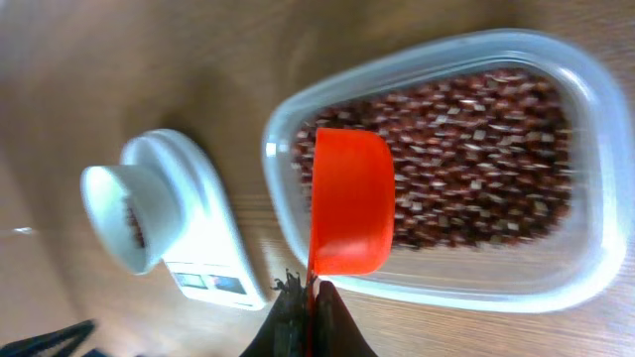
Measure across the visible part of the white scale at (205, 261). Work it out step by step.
Real span ~ 22.1 cm
Opposite edges: (153, 130), (229, 306)
Apparent span = sqrt((229 - 153)**2 + (306 - 130)**2) = 192 px
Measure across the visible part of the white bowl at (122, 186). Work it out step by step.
Real span ~ 10.1 cm
Opposite edges: (106, 166), (160, 257)
Apparent span = sqrt((160 - 106)**2 + (257 - 166)**2) = 106 px
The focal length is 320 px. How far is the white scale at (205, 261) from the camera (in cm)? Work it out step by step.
Depth = focal length * real span / apparent span = 320 * 22.1 / 192 = 36.8 cm
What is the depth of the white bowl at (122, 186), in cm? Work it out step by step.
Depth = focal length * real span / apparent span = 320 * 10.1 / 106 = 30.5 cm
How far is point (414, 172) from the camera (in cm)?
17.8
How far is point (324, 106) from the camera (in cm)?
17.5
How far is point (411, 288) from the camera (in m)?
0.166
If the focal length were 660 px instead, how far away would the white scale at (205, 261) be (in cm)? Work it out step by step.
Depth = focal length * real span / apparent span = 660 * 22.1 / 192 = 76.0 cm
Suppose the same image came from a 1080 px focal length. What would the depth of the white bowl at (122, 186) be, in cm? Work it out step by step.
Depth = focal length * real span / apparent span = 1080 * 10.1 / 106 = 102.9 cm
